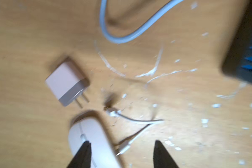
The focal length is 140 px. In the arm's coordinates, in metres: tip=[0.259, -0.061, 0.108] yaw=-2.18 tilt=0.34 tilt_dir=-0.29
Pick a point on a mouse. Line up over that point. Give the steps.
Mouse: at (98, 153)
Spot straight below the gripper: (127, 92)
Offset right in the picture ~ -0.040 m
Offset up in the picture ~ -0.078 m
Picture right, in the arm's axes = (cos(yaw), sin(yaw)) = (cos(-2.18), sin(-2.18)) = (-0.572, -0.820)
Picture up, in the arm's axes = (-sin(yaw), cos(yaw)) = (0.820, -0.572)
Move = offset right * picture right + offset up * picture up = -0.040 * (-0.572, -0.820) + (-0.078) * (0.820, -0.572) = (-0.041, 0.077) m
New position = tip + move = (0.259, -0.061) + (-0.041, 0.077) = (0.218, 0.016) m
Distance to move = sqrt((-0.041)**2 + 0.077**2) = 0.087 m
Already lined up (within 0.02 m)? 0.087 >= 0.02, so no
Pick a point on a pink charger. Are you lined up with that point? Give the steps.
Pink charger: at (67, 83)
Spot straight below the gripper: (127, 92)
Offset right in the picture ~ -0.077 m
Offset up in the picture ~ 0.017 m
Picture right, in the arm's axes = (cos(yaw), sin(yaw)) = (cos(-2.18), sin(-2.18)) = (-0.572, -0.820)
Picture up, in the arm's axes = (-sin(yaw), cos(yaw)) = (0.820, -0.572)
Move = offset right * picture right + offset up * picture up = -0.077 * (-0.572, -0.820) + 0.017 * (0.820, -0.572) = (0.058, 0.053) m
New position = tip + move = (0.259, -0.061) + (0.058, 0.053) = (0.317, -0.008) m
Distance to move = sqrt(0.058**2 + 0.053**2) = 0.079 m
Lined up (within 0.02 m)? 0.079 >= 0.02, so no
